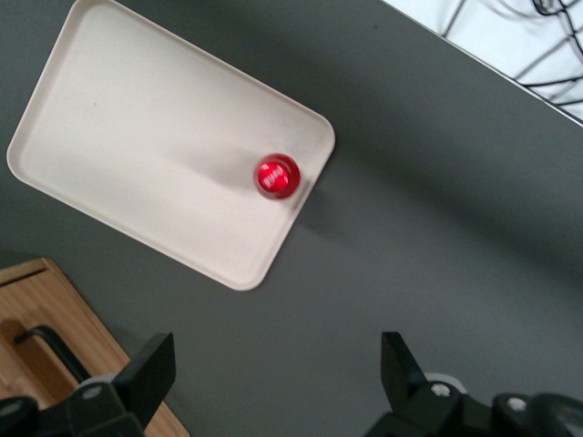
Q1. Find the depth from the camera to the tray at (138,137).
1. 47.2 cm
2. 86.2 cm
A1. 1

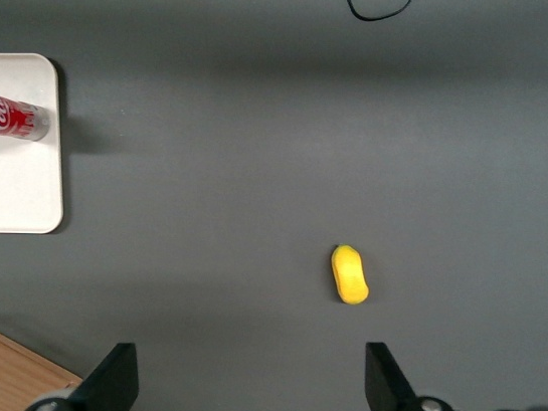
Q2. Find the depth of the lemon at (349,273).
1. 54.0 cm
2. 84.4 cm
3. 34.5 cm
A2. 1

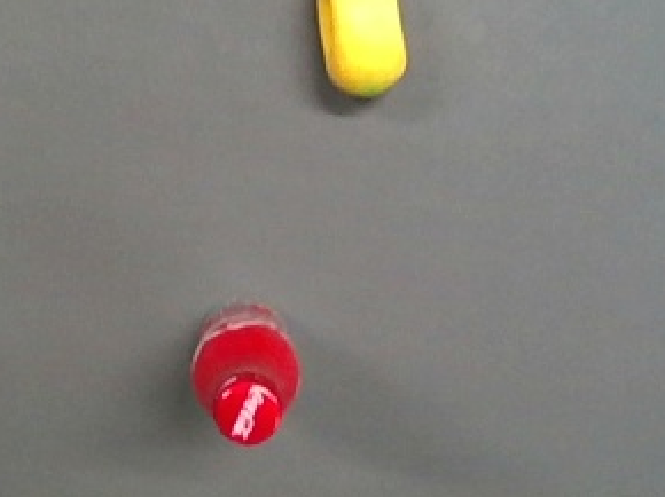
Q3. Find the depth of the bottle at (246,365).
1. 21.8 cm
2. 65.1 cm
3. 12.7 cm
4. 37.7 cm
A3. 4

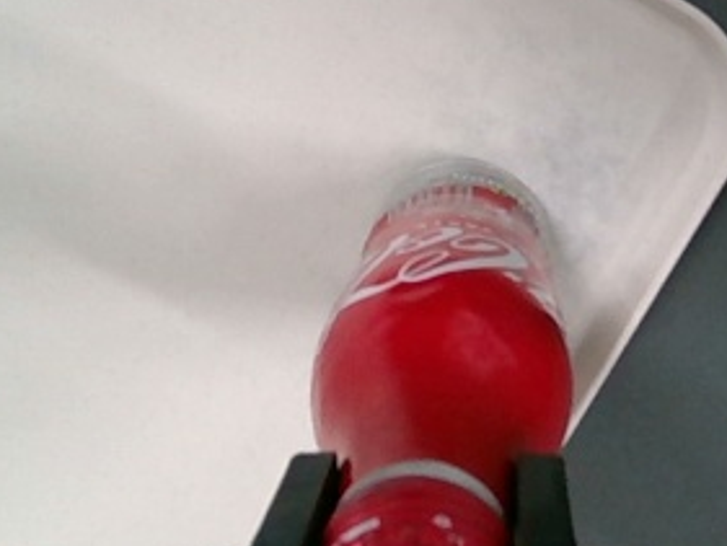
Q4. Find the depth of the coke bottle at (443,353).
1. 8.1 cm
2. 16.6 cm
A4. 2

